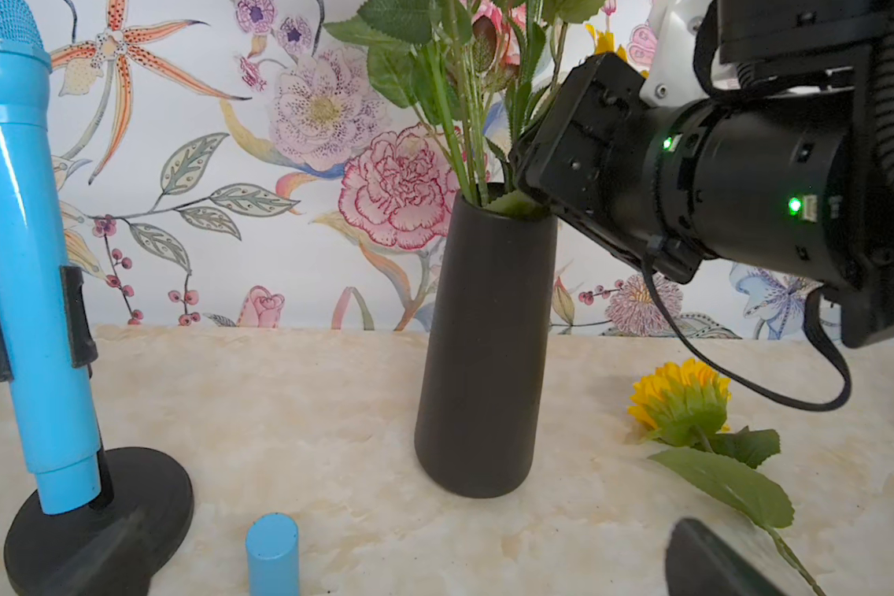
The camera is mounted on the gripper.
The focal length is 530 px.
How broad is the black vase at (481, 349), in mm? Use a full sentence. The black vase at (481, 349) is approximately 81 mm in width.
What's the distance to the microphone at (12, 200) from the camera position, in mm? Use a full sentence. The z-distance from the camera to the microphone at (12, 200) is 243 mm.
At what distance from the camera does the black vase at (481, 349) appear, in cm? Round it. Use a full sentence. The camera is separated from the black vase at (481, 349) by 35 cm.
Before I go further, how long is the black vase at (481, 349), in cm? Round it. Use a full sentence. The overall length of the black vase at (481, 349) works out to 22 cm.
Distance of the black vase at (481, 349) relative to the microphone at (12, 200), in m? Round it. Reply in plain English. Straight-line distance, the microphone at (12, 200) to the black vase at (481, 349): 0.27 m.
